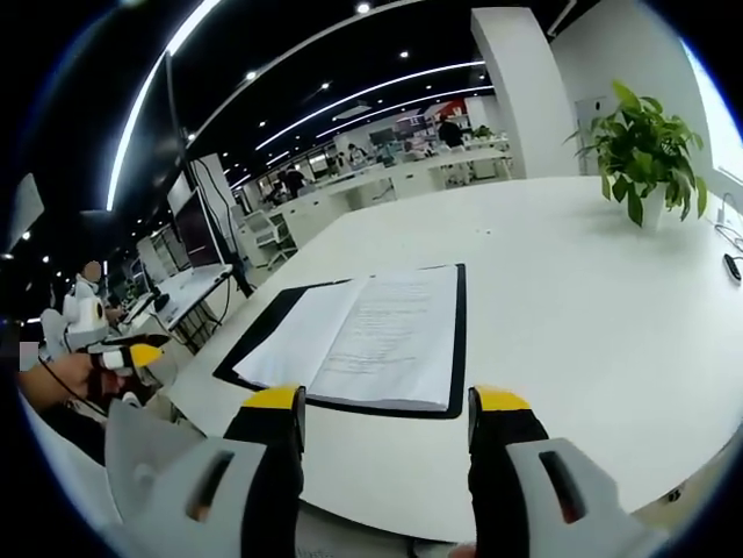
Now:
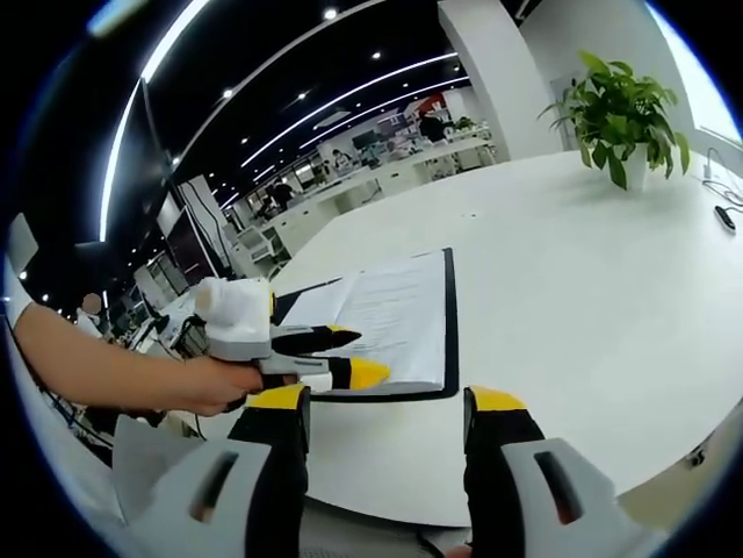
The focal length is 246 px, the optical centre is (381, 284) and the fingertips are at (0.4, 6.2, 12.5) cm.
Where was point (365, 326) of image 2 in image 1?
[372, 335]
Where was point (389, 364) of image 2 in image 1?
[395, 379]
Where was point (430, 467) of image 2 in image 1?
[429, 482]
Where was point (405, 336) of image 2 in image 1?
[414, 351]
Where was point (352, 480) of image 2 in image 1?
[350, 488]
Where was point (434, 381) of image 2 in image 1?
[439, 402]
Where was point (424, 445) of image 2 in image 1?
[425, 461]
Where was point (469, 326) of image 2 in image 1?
[478, 339]
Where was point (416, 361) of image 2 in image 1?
[423, 378]
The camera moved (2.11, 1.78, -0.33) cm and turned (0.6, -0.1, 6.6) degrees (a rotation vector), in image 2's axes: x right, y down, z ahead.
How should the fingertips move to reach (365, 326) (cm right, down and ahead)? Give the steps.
In image 1: (372, 335)
Lens distortion: too large to triangulate
Estimated depth ≈ 36.7 cm
Right of the camera = (x − centre x) × depth / focal length = (365 − 381) × 36.7 / 246 = -2.4 cm
Down from the camera = (y − centre y) × depth / focal length = (326 − 284) × 36.7 / 246 = 6.3 cm
From the fingertips = (right, down, depth) − fingertips = (-2.4, 6.3, 36.7) − (0.4, 6.2, 12.5) = (-2.8, 0.1, 24.2) cm
If I closed now, would that point be between the fingertips? no
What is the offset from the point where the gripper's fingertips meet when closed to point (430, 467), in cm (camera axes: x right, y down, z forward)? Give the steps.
In image 1: (429, 482)
Lens distortion: too large to triangulate
Estimated depth ≈ 16.9 cm
Right of the camera ≈ 4.3 cm
Down from the camera ≈ 16.1 cm
From the fingertips = (right, down, depth) − fingertips = (4.3, 16.1, 16.9) − (0.4, 6.2, 12.5) = (3.9, 9.9, 4.4) cm
If I closed now, would that point be between the fingertips? no
